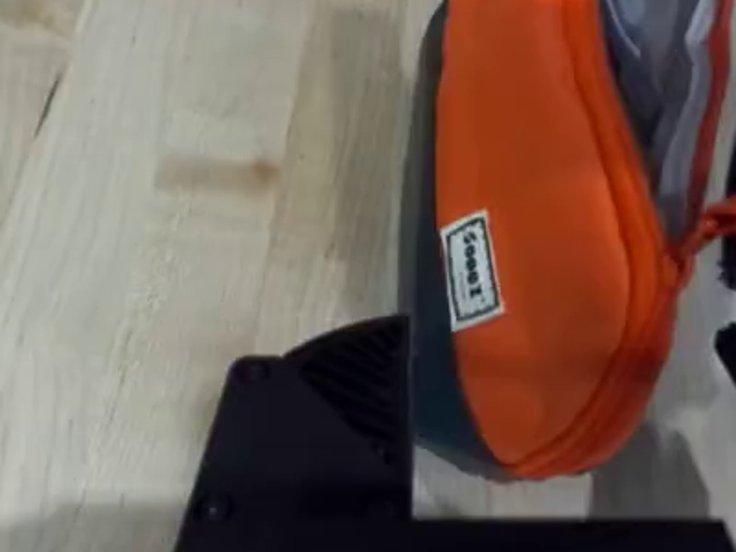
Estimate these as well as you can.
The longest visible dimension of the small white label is 1.4 in.
